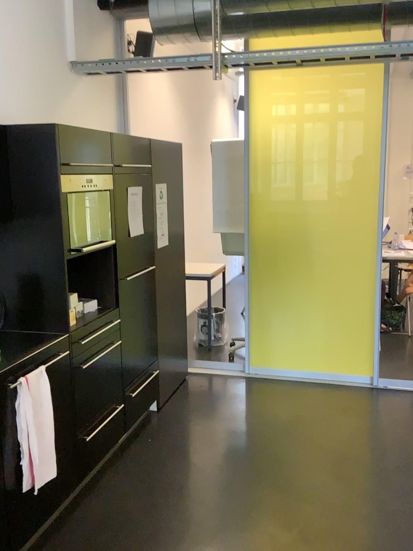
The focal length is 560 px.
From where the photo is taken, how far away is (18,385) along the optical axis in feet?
7.41

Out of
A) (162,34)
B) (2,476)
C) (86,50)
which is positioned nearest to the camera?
(2,476)

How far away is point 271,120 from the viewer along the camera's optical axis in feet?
13.8

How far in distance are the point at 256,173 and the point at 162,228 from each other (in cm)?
96

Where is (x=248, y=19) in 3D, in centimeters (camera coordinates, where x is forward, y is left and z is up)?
(349, -27, 163)

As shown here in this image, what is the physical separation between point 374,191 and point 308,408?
166 centimetres

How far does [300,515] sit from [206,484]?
21.1 inches

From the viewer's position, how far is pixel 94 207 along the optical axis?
295 centimetres

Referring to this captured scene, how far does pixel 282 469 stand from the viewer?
123 inches

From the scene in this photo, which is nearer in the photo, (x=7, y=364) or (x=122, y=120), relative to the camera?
(x=7, y=364)

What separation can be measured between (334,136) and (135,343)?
2.10 m

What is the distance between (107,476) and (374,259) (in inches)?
96.6

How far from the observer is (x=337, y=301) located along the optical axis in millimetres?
4329

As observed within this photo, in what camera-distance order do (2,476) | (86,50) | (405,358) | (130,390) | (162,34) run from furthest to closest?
1. (405,358)
2. (86,50)
3. (162,34)
4. (130,390)
5. (2,476)

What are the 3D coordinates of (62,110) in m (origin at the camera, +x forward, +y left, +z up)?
(3.66, 0.95, 1.09)

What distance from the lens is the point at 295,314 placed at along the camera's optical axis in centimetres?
444

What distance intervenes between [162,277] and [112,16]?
6.93 feet

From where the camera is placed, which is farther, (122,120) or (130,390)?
(122,120)

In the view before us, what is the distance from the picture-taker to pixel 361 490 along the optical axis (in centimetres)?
290

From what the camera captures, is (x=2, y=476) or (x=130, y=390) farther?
(x=130, y=390)

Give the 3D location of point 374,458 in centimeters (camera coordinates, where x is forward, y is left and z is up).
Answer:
(320, -97, -105)

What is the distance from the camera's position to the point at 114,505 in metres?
2.82

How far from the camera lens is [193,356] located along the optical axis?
182 inches
